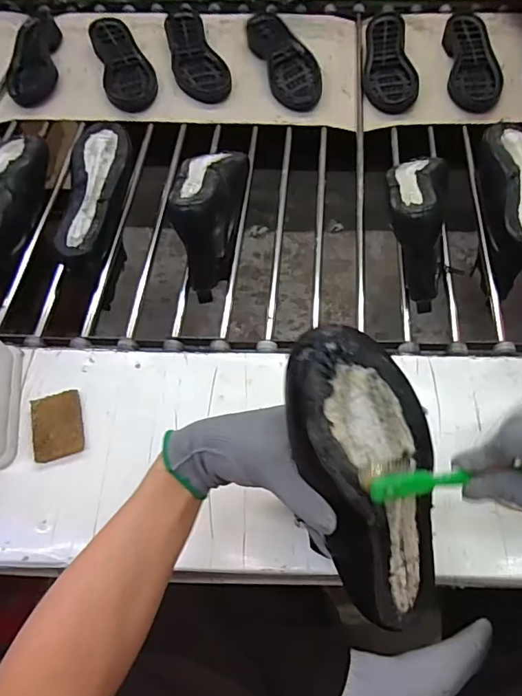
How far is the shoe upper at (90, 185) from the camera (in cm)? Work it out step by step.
Opposite edges: (106, 123), (79, 261)
True size: about 19.8 cm
Size in the image = sqrt((106 - 79)^2 + (261 - 123)^2) = 141 px
Focal length: about 490 px
Distance from the camera = focal length * true size / size in the image = 490 * 19.8 / 141 = 68.8 cm
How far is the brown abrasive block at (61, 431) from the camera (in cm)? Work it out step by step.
Opposite edges: (57, 393), (57, 460)
True size: about 7.0 cm
Size in the image = 460 - 393 = 67 px
Distance from the camera = focal length * true size / size in the image = 490 * 7.0 / 67 = 51.2 cm
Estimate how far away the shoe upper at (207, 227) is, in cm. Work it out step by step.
Opposite edges: (228, 152), (200, 303)
True size: about 20.8 cm
Size in the image = sqrt((228 - 200)^2 + (303 - 152)^2) = 154 px
Distance from the camera = focal length * true size / size in the image = 490 * 20.8 / 154 = 66.2 cm
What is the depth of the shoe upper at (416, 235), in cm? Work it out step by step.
Opposite edges: (418, 159), (418, 312)
True size: about 20.3 cm
Size in the image = 312 - 159 = 153 px
Distance from the camera = focal length * true size / size in the image = 490 * 20.3 / 153 = 65.0 cm
